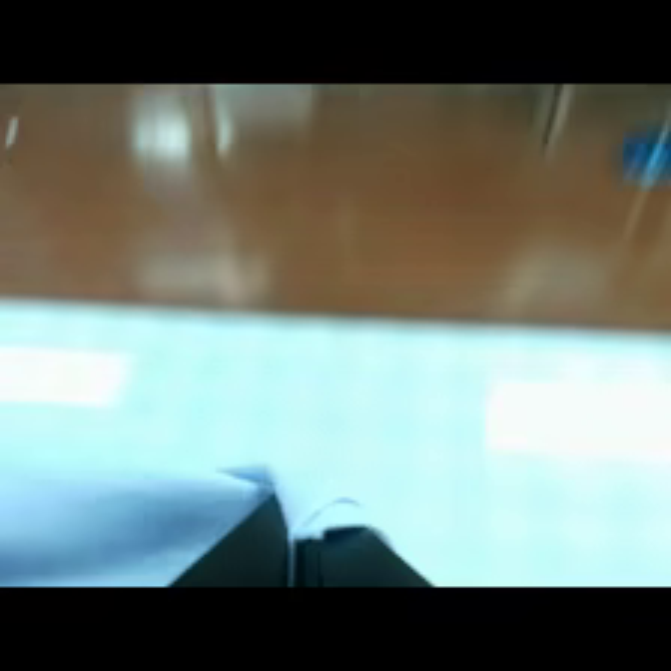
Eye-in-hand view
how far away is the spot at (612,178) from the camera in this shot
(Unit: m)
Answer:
Approximately 0.769 meters.
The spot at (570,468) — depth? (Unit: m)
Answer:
Approximately 0.558 meters.
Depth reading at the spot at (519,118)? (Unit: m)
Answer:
Approximately 0.836 meters.
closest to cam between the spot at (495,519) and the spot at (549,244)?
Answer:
The spot at (495,519).
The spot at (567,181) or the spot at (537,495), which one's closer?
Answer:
The spot at (537,495).
